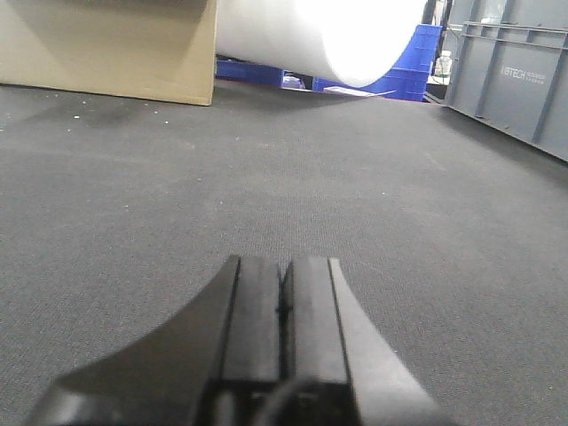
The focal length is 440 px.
Point to the dark grey mat, then give the depth in meters. Answer "N/A" if you can't see it.
(267, 177), 0.592 m
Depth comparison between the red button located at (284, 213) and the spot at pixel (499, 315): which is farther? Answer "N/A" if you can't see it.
N/A
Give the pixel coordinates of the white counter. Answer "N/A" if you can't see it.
N/A
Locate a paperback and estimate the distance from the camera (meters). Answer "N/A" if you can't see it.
N/A
